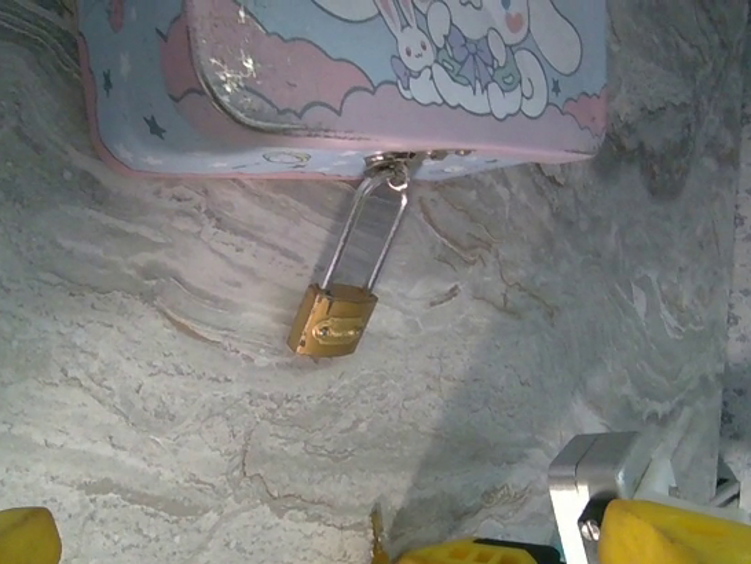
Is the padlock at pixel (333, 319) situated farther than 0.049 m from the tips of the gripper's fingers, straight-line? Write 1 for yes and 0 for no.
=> 1
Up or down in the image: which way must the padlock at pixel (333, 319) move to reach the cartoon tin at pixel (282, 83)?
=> Up
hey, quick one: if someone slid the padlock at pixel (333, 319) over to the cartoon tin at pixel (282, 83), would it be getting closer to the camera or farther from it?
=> Closer
